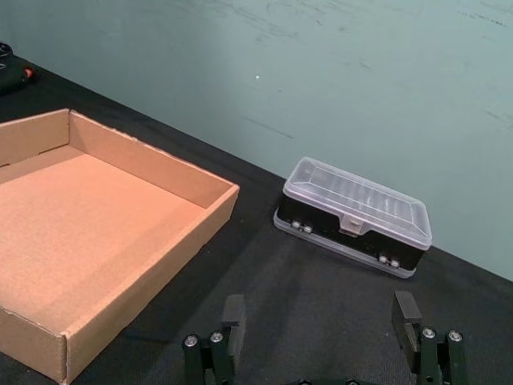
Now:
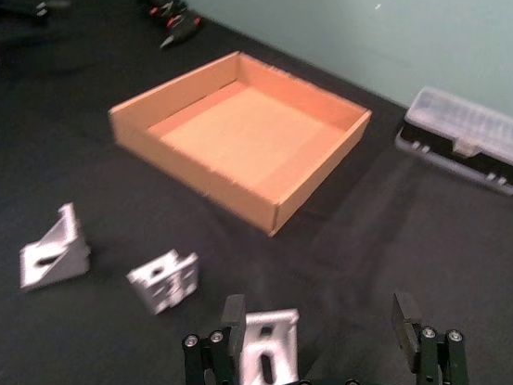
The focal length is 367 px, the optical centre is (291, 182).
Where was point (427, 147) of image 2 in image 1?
[309, 227]
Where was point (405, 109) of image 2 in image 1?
[284, 181]
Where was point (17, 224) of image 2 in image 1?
out of view
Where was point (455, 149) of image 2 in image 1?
[343, 227]
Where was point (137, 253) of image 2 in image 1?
out of view
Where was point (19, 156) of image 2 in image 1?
out of view
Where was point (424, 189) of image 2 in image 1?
[308, 280]
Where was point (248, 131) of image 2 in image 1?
[66, 211]
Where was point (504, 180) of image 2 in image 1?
[396, 263]
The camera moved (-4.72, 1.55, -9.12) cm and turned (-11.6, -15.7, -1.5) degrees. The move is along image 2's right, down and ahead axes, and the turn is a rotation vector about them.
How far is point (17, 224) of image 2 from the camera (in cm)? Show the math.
Same point in image 1: out of view, so can't triangulate
Depth by eye ~ 29.2 cm
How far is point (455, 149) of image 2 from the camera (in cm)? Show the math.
Same point in image 1: (343, 227)
Lens distortion: small
Corrected for the turn = (343, 227) rotated by (11.6, 15.7, 1.5) degrees = (452, 155)
Shift in y = 155 - 149 = 6 px, too small to triangulate
Depth by eye ~ 42.9 cm
